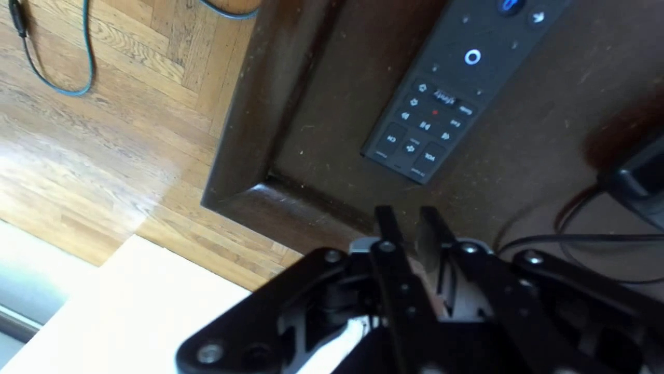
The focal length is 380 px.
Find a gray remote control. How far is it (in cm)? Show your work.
Position in the image: (452, 82)
Edge pixels: (426, 44), (492, 97)
Apparent size = √((492 - 426)² + (97 - 44)²) = 85 px
Real size ≈ 4.4 cm
Depth = focal length · real size / apparent size = 380 · 4.4 / 85 = 19.7 cm
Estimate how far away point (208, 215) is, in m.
1.31
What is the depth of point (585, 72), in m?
0.20
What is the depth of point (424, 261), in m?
0.17
